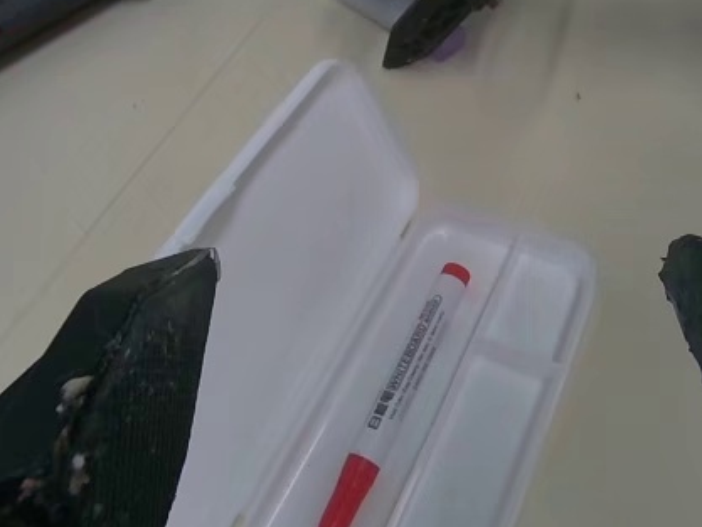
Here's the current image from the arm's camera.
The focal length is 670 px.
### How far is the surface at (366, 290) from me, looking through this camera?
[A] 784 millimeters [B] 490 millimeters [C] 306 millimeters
C

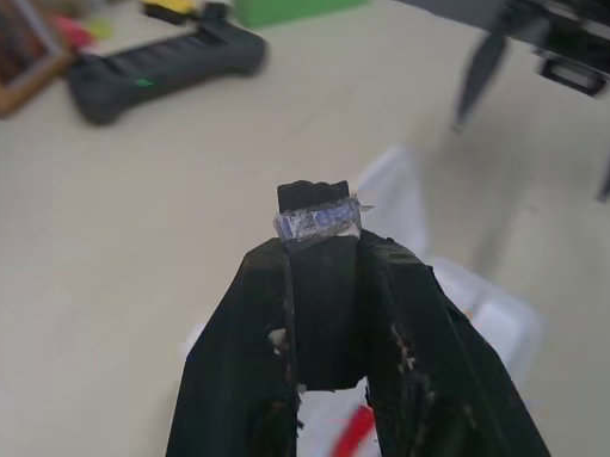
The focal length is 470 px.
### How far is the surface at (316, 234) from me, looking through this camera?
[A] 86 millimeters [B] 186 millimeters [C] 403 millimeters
A

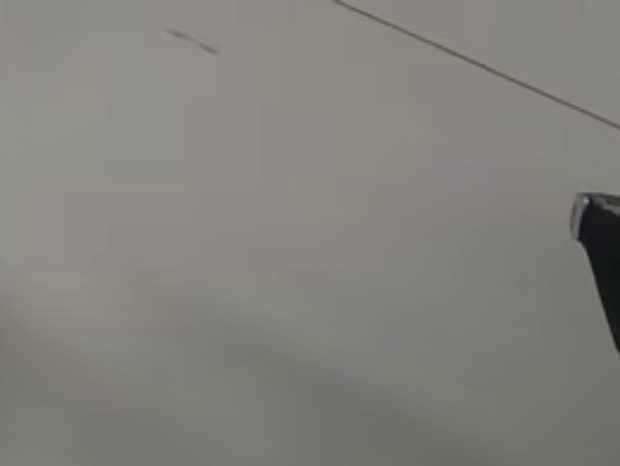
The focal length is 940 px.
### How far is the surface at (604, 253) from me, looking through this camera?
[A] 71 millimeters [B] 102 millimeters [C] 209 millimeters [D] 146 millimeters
B

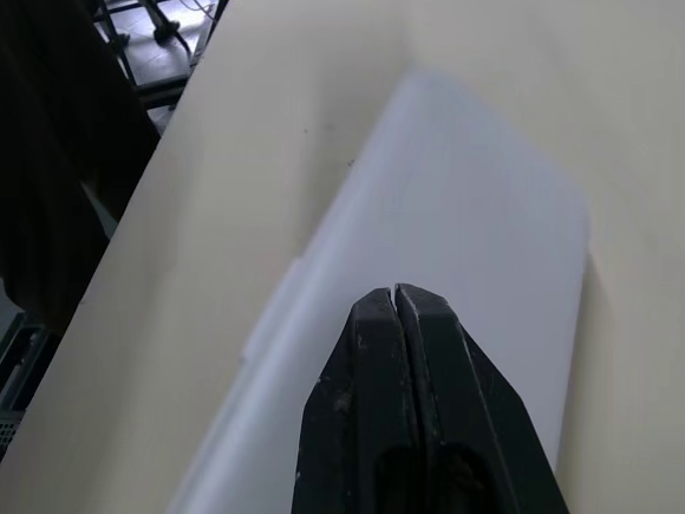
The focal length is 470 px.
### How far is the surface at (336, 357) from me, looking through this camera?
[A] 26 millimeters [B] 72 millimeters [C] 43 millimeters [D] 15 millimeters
B

